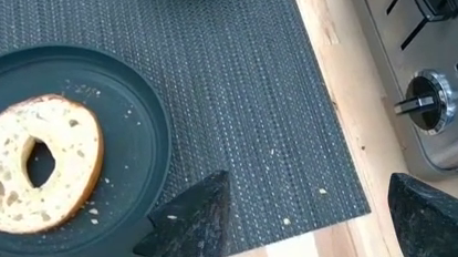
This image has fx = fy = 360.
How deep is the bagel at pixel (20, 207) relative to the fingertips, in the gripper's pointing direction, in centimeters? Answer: 13.0 cm.
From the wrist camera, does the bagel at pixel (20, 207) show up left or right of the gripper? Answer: Left, no doubt.
